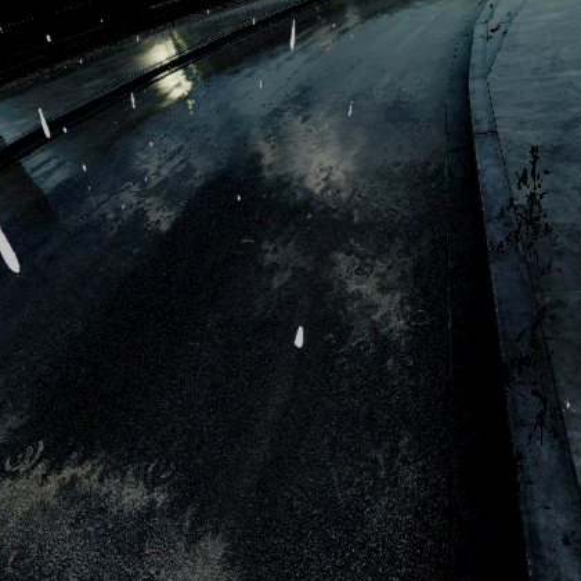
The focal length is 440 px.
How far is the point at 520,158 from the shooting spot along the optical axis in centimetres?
532

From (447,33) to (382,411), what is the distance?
12.2 metres

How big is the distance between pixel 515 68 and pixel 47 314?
8.62 metres

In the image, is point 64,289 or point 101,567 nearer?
point 101,567

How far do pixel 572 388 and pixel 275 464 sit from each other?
220 cm

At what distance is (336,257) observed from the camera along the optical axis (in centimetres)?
519

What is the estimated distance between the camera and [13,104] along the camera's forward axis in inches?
675

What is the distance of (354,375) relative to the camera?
3781 millimetres

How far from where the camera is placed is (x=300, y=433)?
3495 millimetres

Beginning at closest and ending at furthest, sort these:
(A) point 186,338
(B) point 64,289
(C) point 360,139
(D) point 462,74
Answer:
(A) point 186,338 < (B) point 64,289 < (C) point 360,139 < (D) point 462,74

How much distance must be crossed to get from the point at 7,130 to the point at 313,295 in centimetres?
1310

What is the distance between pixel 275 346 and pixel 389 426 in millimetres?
1448

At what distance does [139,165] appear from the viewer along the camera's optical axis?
9.54 metres

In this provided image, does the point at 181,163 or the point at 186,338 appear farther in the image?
the point at 181,163

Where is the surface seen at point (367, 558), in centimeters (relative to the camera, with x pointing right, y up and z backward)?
(48, -166, -267)

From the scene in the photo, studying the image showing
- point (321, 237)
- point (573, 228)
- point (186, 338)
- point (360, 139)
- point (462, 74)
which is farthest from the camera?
point (462, 74)

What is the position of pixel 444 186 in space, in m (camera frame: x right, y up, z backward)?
(2.10, 1.41, -5.80)

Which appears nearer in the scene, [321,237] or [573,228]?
[573,228]

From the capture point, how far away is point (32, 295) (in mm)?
6408

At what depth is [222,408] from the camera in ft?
12.9

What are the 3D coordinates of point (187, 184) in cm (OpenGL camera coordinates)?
(-176, 185, -810)

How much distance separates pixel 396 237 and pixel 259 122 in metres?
5.85

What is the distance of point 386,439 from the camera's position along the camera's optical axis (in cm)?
323
